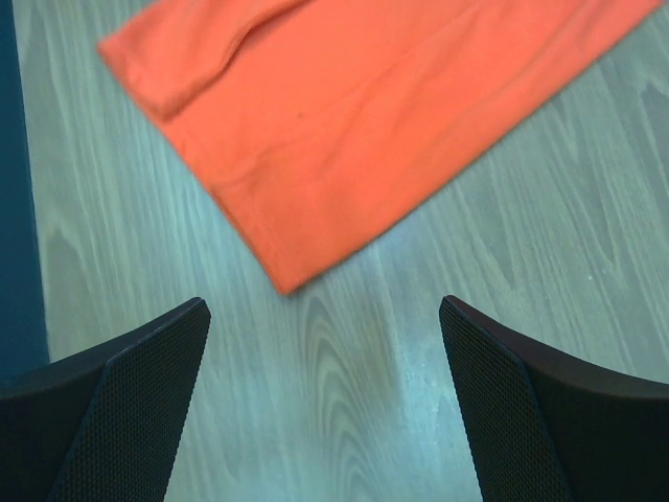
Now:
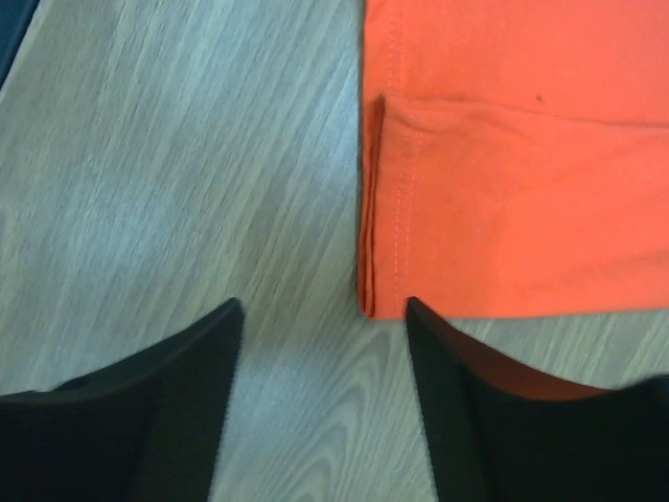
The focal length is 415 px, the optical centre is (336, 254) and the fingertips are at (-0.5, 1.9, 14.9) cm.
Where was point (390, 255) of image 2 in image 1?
[273, 254]
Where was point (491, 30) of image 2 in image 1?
[248, 106]
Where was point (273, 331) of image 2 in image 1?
[248, 343]
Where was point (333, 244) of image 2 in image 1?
[246, 270]
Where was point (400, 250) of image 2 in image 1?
[278, 247]
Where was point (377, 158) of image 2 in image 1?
[230, 213]
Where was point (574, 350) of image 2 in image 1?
[449, 223]
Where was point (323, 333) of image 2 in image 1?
[277, 324]
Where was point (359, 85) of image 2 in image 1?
[201, 186]
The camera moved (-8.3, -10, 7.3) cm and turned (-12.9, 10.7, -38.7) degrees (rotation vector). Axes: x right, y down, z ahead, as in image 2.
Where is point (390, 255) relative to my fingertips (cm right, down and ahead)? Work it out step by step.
Match in image 1: (273, 254)
Lens distortion: small
With the camera's turn undone = (273, 254) rotated by (12.9, -10.7, 38.7) degrees = (240, 94)
Parallax in y = 94 - 255 = -161 px
Pixels from centre = 94 - 254 = -160 px
Depth = (focal length · move down - pixels from centre · move ahead) / parallax = (415 · (-10) - (-160) · 7.3) / (-161) = (-4150 - (-1168)) / (-161) = -2982 / (-161) = 18.5 cm
Right of the camera = (x - centre x) · depth / focal length = (390 - 336) · 18.5 / 415 = 2.4 cm
Down from the camera = (y - centre y) · depth / focal length = (255 - 254) · 18.5 / 415 = 0.0 cm
From the fingertips = (right, down, depth) - fingertips = (2.4, 0.0, 18.5) - (-0.5, 1.9, 14.9) = (2.9, -1.9, 3.6) cm
Would the fingertips close on that exact spot? no
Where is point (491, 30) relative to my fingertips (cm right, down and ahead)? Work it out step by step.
Match in image 1: (248, 106)
Lens distortion: small
With the camera's turn undone = (248, 106) rotated by (12.9, -10.7, 38.7) degrees = (320, -67)
Parallax in x = 320 - 491 = -171 px
Pixels from centre = 320 - 336 = -16 px
Depth = (focal length · move right - pixels from centre · move ahead) / parallax = (415 · (-8.3) - (-16) · 7.3) / (-171) = (-3444.5 - (-116.8)) / (-171) = -3327.7 / (-171) = 19.5 cm
Right of the camera ≈ 7.4 cm
Down from the camera ≈ -10.7 cm
From the fingertips = (right, down, depth) - fingertips = (7.4, -10.7, 19.5) - (-0.5, 1.9, 14.9) = (7.9, -12.6, 4.6) cm
Would the fingertips close on that exact spot? no
